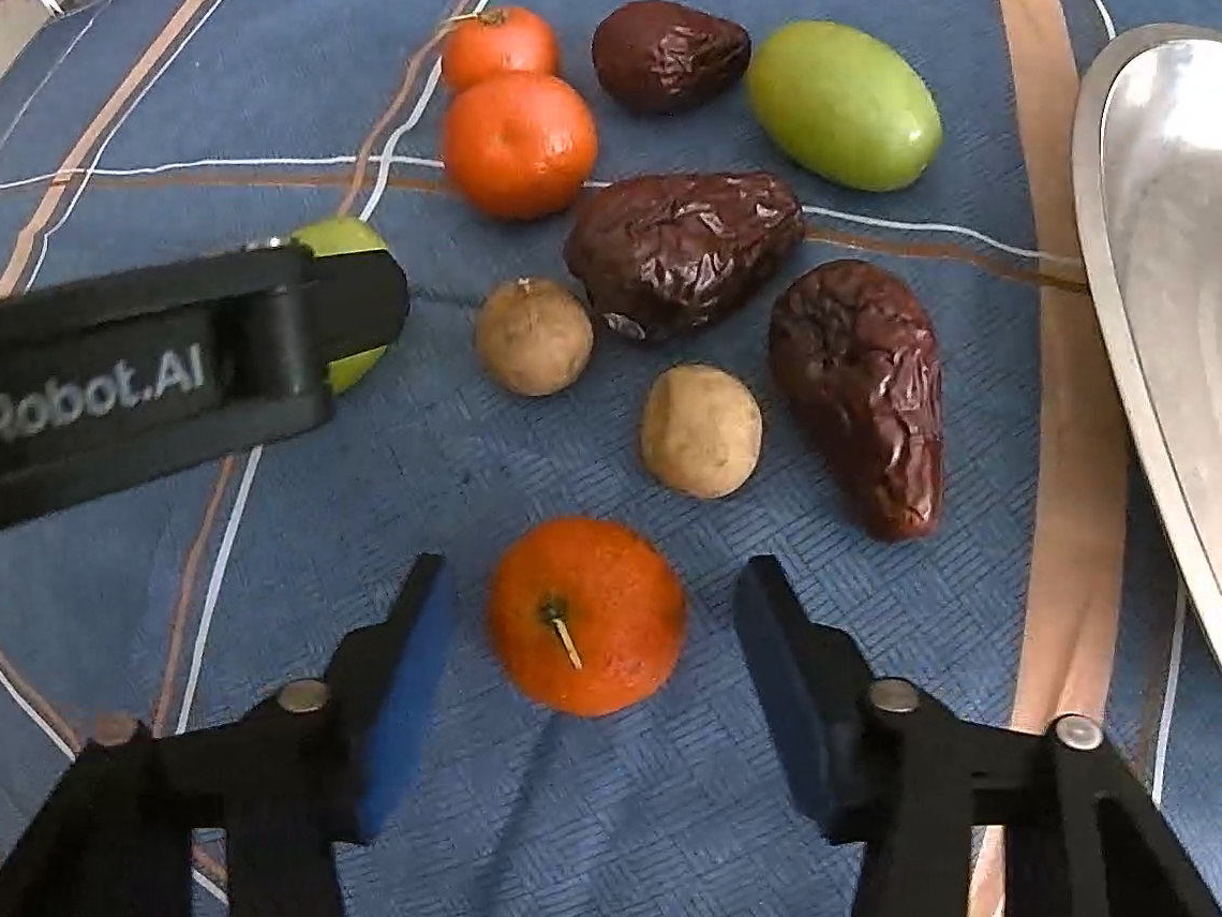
Is the pixel column number of the large green fruit located at (835, 97) higher than that of the image's centre column?
A. no B. yes
Answer:
B.
Should the operator aim the camera further right or left to push the large green fruit located at (835, 97) out of the frame sooner?
A. right B. left
Answer:
B.
